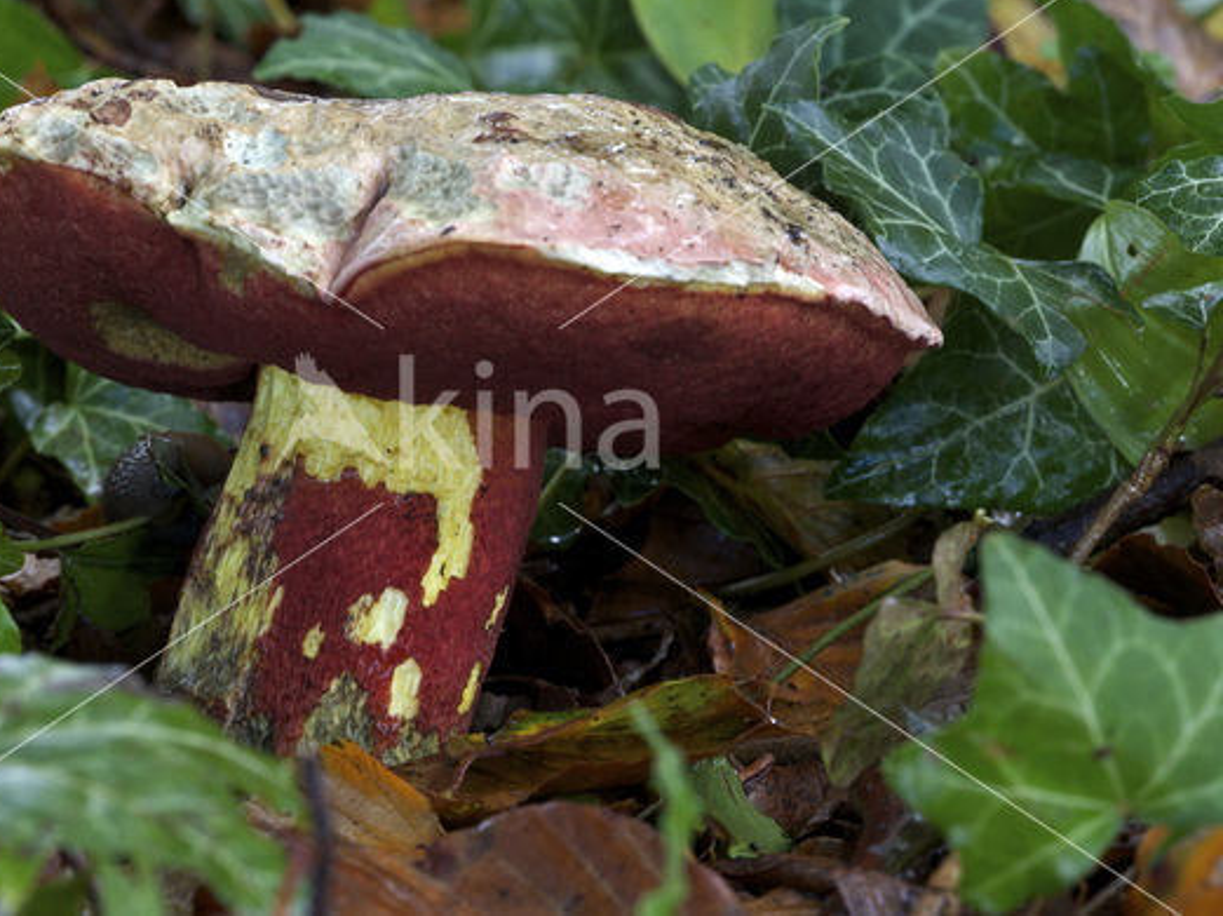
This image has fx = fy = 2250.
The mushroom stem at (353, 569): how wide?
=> Approx. 4.4 cm.
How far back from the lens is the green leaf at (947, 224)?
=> Approx. 34.5 cm.
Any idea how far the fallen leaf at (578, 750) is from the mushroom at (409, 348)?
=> Approx. 6.1 cm.
